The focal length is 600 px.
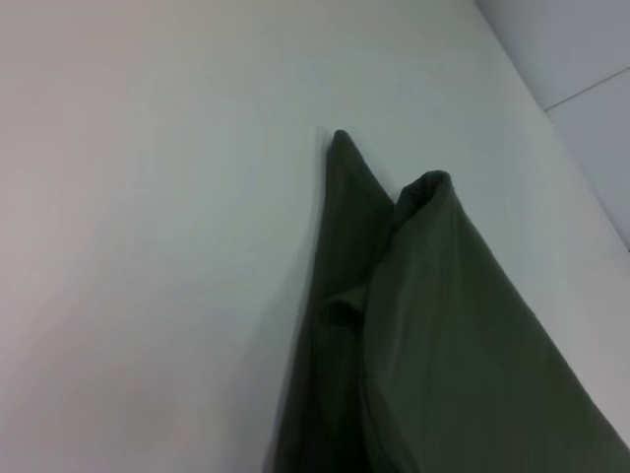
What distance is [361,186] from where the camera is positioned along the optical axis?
0.325m

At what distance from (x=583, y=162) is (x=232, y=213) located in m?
0.945

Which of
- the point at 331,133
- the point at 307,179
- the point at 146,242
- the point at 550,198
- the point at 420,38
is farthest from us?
the point at 550,198

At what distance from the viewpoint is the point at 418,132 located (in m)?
0.454

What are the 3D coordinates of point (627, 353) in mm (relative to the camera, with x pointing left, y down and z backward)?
(-396, 140, -752)

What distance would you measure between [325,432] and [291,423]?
17mm

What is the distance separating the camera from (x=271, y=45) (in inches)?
12.53

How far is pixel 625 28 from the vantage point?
86.3 centimetres

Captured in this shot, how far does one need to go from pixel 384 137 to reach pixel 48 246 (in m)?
0.269

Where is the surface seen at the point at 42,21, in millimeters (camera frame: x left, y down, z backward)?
(86, -71, -196)

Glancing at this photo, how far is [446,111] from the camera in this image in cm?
53.5

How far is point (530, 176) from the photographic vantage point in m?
0.703

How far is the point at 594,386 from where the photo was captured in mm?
562

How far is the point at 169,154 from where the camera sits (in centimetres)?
21.9

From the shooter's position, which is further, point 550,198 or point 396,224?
point 550,198

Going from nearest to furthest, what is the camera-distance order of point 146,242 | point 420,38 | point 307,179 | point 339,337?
1. point 146,242
2. point 339,337
3. point 307,179
4. point 420,38

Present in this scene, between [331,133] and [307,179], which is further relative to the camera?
[331,133]

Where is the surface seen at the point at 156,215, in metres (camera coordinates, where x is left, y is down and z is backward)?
(0.051, -0.008, -0.201)

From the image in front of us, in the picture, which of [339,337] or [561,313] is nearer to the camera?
[339,337]

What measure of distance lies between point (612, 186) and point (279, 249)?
0.983 m

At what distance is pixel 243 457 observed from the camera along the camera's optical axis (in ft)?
0.621

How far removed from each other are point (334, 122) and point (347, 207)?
6.2 centimetres

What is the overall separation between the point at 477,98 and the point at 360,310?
0.458 meters
